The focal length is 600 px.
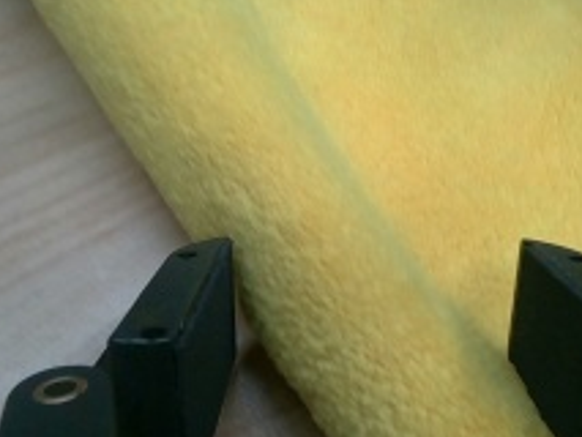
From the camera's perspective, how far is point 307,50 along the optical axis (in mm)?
141

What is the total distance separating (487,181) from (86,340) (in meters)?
0.09

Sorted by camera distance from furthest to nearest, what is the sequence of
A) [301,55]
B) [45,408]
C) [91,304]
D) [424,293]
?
[301,55] → [91,304] → [424,293] → [45,408]

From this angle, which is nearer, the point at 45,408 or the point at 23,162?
the point at 45,408

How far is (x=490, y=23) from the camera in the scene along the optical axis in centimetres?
16.2

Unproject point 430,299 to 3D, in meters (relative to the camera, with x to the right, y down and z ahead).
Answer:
(0.022, 0.013, 0.093)

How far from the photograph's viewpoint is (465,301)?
0.336 ft

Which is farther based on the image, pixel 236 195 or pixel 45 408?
pixel 236 195

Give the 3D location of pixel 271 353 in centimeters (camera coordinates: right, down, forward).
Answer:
(-0.3, 2.2, 9.4)

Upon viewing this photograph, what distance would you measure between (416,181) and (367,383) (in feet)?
0.17

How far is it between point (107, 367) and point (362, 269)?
0.129 feet

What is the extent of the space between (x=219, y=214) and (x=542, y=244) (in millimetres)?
52

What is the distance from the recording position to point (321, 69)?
13.8 centimetres

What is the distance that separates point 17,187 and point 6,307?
2.9 centimetres

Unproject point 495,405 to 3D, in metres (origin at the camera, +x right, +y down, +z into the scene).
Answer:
(0.030, 0.027, 0.084)

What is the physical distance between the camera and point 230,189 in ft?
0.31

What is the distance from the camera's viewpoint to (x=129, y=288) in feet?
0.39

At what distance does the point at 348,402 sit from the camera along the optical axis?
8.3 centimetres

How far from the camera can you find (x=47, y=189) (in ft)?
0.43

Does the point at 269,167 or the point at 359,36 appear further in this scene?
the point at 359,36

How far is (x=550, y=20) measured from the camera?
16.8cm

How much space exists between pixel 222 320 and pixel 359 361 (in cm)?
2.1

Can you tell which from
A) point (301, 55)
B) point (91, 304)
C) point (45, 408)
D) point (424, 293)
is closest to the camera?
point (45, 408)
